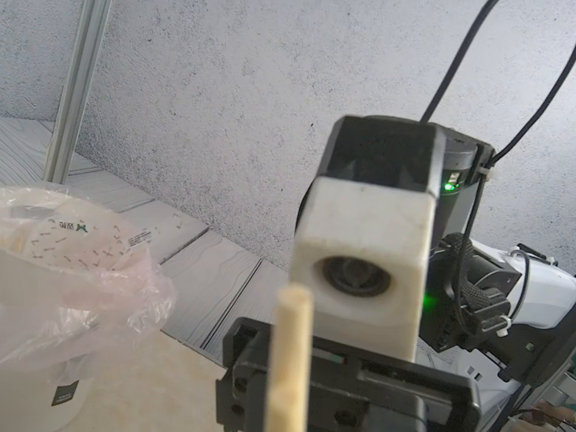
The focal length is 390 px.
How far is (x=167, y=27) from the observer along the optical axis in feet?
2.43

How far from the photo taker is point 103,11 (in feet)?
2.42

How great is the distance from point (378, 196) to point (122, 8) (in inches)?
32.00

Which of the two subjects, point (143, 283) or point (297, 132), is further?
point (297, 132)

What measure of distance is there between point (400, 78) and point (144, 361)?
24.86 inches

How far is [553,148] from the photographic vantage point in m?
0.67

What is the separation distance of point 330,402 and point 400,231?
0.228ft

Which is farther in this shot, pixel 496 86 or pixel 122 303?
pixel 496 86

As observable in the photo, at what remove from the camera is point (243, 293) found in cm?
78.5

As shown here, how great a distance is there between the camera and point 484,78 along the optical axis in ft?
2.20

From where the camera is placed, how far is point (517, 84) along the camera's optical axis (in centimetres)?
66.5

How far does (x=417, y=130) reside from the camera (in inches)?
4.44

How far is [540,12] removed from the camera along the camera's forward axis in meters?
0.65

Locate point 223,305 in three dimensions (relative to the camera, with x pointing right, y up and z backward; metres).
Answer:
(-0.138, -0.181, -0.792)

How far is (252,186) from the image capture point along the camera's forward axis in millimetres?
761

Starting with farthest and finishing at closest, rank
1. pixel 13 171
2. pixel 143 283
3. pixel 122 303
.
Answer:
pixel 13 171, pixel 143 283, pixel 122 303

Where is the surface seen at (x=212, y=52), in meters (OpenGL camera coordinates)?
(-0.141, 0.273, -0.736)

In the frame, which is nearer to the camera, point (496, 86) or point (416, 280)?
point (416, 280)

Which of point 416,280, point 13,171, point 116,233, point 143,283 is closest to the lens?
point 416,280

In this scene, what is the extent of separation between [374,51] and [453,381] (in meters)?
0.63

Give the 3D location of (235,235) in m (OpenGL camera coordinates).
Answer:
(-0.108, -0.044, -0.783)

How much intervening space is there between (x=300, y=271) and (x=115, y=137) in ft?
2.60

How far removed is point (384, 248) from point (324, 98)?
25.83 inches
